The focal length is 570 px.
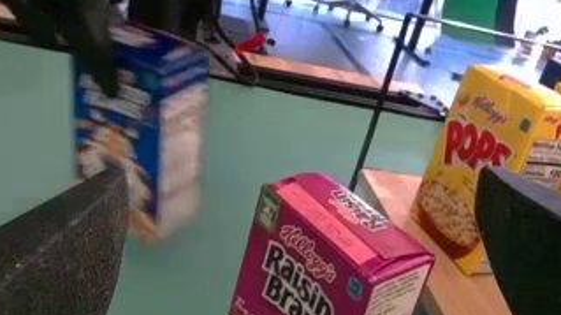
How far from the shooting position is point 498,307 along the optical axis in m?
0.383

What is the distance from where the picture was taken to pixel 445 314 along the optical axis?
0.363 metres

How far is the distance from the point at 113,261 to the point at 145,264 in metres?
0.338

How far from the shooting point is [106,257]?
0.309 feet

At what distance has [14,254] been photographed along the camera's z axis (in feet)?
0.235

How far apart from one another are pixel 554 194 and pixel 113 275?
75 mm

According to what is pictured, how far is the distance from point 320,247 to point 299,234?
0.013 metres

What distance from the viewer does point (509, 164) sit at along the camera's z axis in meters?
0.359

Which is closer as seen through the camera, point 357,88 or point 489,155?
point 489,155

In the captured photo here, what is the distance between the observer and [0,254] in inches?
2.83

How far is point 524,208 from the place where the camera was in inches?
3.63

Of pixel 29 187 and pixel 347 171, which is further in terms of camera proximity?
pixel 347 171

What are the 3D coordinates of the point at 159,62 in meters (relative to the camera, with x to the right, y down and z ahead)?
(-0.071, -0.056, 0.329)

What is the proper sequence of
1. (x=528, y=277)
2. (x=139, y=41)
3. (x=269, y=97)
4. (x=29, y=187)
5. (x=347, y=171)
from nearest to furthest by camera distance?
(x=528, y=277), (x=139, y=41), (x=29, y=187), (x=347, y=171), (x=269, y=97)

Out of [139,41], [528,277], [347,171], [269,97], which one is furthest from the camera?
[269,97]

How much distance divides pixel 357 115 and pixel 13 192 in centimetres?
49.8

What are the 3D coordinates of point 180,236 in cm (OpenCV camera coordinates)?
(-8.1, 6.3, 46.3)

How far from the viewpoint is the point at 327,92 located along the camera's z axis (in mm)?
823

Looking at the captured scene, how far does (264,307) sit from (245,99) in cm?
51.7

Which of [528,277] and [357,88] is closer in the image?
[528,277]

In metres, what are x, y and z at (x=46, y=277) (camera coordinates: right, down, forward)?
(-0.030, 0.015, 0.074)

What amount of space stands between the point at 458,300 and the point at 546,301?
30.6cm

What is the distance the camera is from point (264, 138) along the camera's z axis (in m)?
0.666
